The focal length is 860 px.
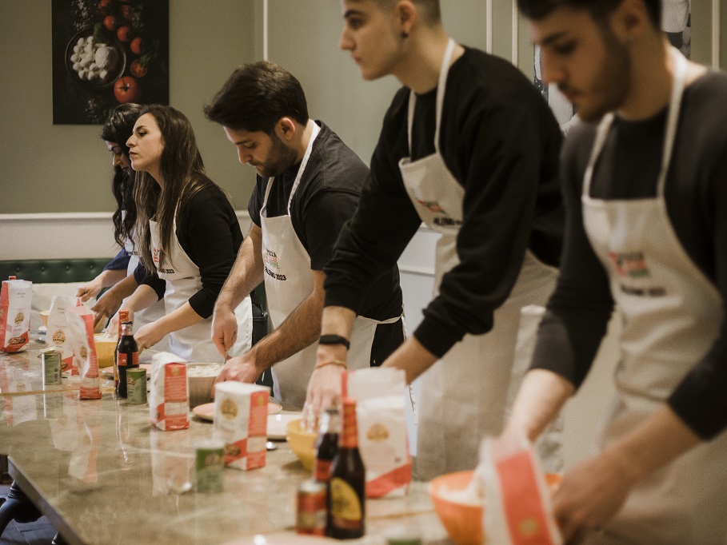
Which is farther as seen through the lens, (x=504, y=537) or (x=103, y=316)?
(x=103, y=316)

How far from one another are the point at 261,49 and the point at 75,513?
5.21 m

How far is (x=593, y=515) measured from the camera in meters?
1.12

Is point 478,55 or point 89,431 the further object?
point 89,431

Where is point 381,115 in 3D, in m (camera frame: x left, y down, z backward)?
(-0.10, -0.88, -4.83)

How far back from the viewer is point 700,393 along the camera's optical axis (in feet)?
3.57

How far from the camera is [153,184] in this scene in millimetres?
3554

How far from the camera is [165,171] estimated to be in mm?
3399

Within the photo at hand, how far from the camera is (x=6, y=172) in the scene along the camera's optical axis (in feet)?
19.1

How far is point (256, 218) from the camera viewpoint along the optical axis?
3.12 meters

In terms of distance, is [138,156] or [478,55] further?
[138,156]

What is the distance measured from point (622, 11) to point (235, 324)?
77.2 inches

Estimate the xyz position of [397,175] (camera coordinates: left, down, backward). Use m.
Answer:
(-0.08, -0.23, -2.03)

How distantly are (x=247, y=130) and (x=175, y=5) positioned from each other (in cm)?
409

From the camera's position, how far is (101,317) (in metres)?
3.93

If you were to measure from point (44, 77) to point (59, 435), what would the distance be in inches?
171

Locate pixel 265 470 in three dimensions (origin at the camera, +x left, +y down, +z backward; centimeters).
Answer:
(20, 41, -179)

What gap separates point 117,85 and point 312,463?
4917 mm

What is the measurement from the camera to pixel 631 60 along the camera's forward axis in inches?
46.6

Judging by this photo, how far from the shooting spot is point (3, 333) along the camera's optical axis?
3594 mm

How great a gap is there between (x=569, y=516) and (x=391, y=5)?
1076 mm

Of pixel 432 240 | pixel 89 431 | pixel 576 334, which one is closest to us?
pixel 576 334

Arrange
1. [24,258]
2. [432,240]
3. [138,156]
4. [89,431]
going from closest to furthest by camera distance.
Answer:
[89,431] → [138,156] → [432,240] → [24,258]
